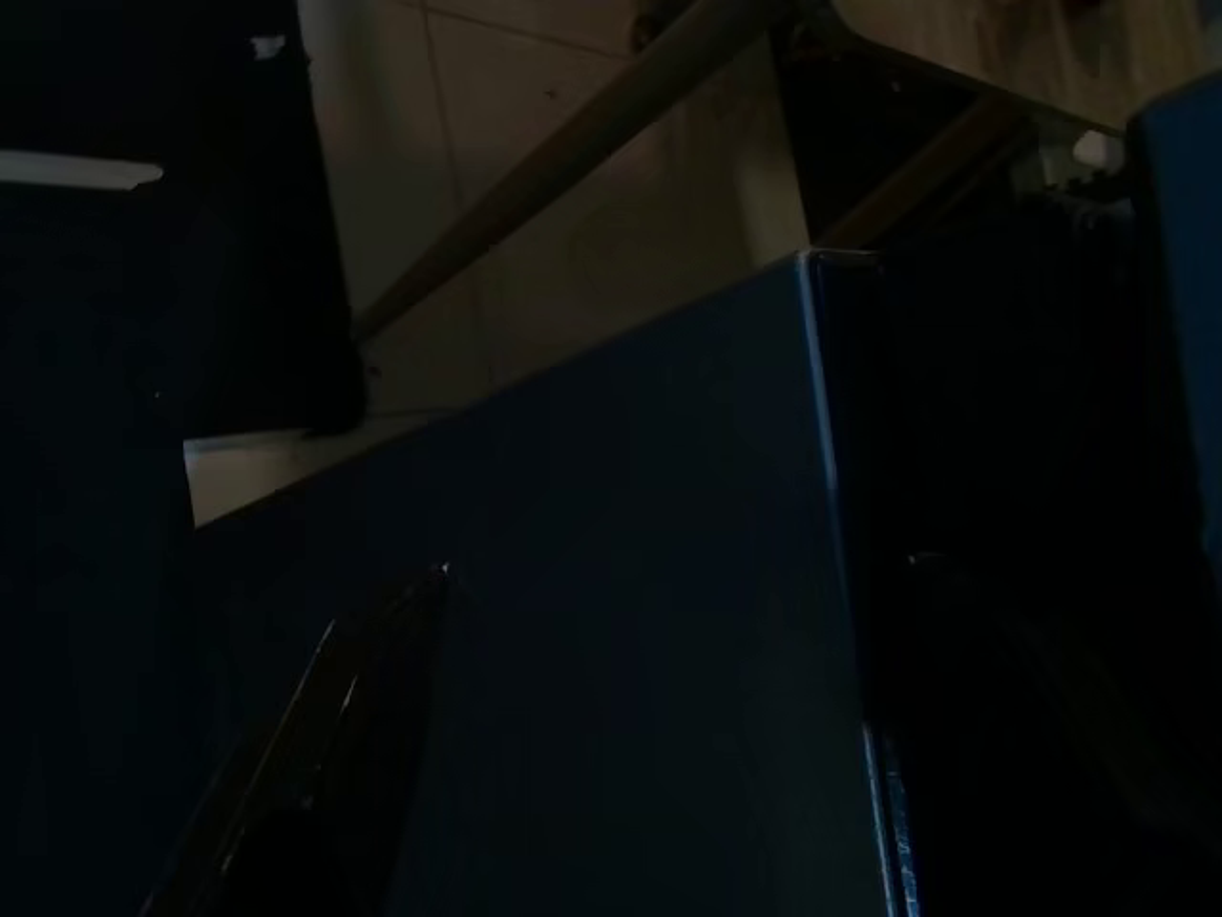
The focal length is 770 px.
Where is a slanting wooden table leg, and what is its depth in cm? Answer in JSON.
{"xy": [715, 29], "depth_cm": 53.1}
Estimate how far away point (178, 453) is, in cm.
81.4
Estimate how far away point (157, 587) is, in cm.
78.1
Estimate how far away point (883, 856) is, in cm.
14.6
